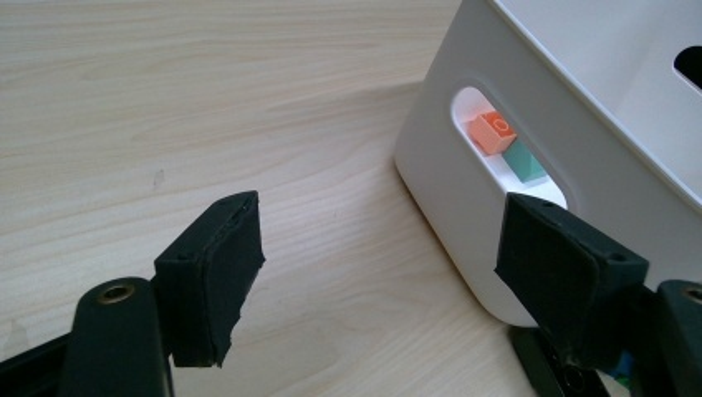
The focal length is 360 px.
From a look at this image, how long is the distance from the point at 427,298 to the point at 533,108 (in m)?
0.137

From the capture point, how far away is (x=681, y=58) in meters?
0.305

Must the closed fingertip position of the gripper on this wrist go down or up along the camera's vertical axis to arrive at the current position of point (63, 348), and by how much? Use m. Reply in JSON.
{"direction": "down", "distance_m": 0.018}

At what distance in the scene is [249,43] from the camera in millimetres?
328

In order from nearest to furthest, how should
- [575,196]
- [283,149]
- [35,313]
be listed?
[575,196], [35,313], [283,149]

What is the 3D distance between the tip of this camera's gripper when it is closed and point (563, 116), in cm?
9.4

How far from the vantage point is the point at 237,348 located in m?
0.196

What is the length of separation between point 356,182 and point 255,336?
129 mm

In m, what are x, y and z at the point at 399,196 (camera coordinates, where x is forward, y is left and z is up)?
(0.278, -0.038, 0.002)

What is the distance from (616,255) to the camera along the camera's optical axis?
6.9 cm

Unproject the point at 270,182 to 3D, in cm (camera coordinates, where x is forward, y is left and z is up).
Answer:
(25.6, 5.7, 1.1)

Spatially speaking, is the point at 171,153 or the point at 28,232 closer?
the point at 28,232

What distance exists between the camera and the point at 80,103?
25.4 centimetres

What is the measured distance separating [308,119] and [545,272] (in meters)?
0.243

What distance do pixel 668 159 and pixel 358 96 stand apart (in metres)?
0.284

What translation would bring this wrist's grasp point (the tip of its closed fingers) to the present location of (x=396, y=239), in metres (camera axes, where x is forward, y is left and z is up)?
(0.143, -0.023, -0.021)

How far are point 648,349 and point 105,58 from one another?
0.355 meters

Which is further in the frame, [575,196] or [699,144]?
[699,144]

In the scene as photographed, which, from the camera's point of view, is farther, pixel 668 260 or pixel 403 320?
pixel 403 320

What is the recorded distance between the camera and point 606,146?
0.442 ft

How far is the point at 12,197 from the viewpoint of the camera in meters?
0.209

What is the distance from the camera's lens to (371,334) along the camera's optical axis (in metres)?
0.217

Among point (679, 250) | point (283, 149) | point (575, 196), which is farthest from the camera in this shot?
point (283, 149)

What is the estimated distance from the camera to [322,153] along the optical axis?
28.1 centimetres

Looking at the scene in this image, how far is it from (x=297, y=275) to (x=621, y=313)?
0.594ft

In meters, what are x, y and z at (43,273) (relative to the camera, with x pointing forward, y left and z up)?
(0.192, 0.166, -0.041)

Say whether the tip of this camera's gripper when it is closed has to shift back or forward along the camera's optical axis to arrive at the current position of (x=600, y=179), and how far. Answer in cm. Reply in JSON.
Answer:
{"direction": "forward", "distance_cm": 2.7}
